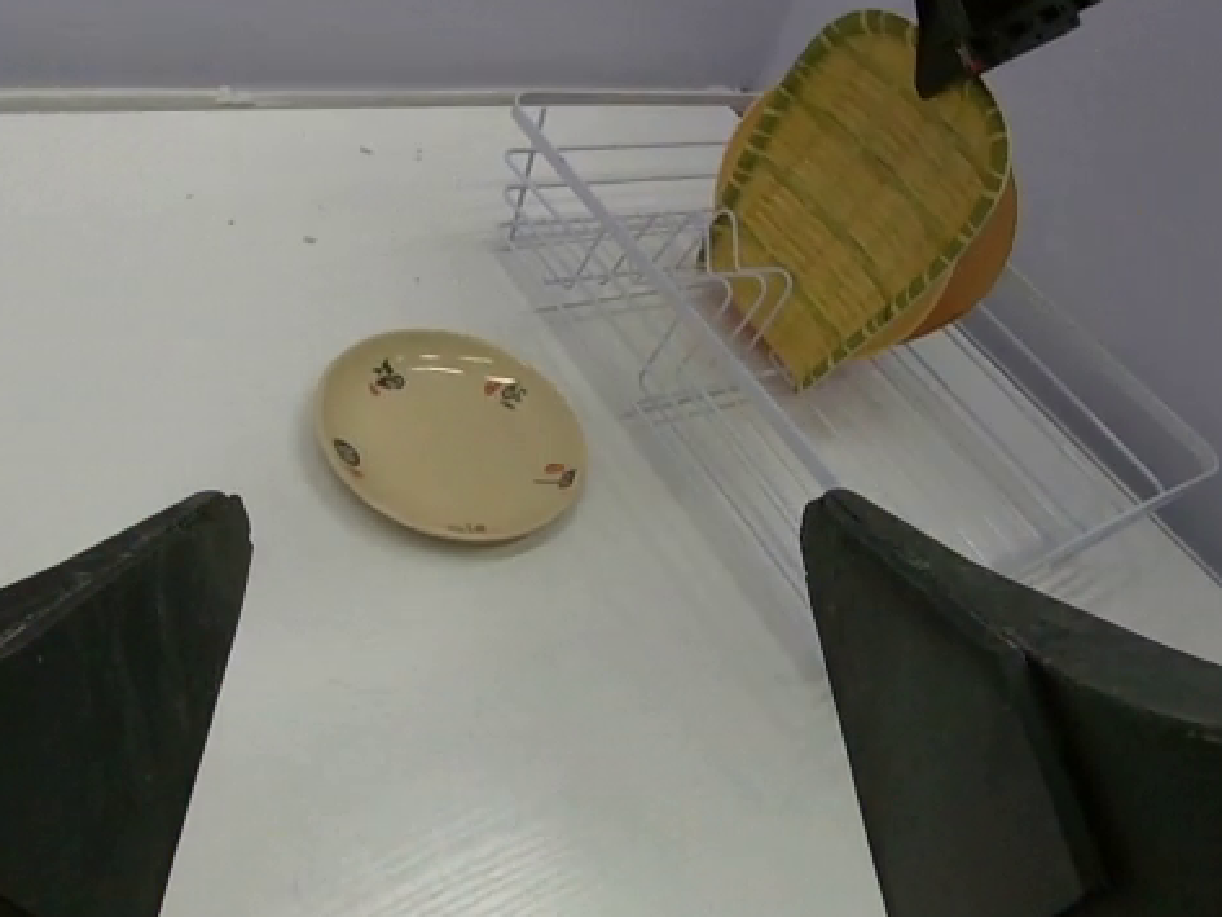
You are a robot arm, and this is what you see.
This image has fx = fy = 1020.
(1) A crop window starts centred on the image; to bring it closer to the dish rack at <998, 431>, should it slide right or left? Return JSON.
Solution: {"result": "right"}
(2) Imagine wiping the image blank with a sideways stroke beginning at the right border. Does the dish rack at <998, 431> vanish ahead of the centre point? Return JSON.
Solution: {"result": "yes"}
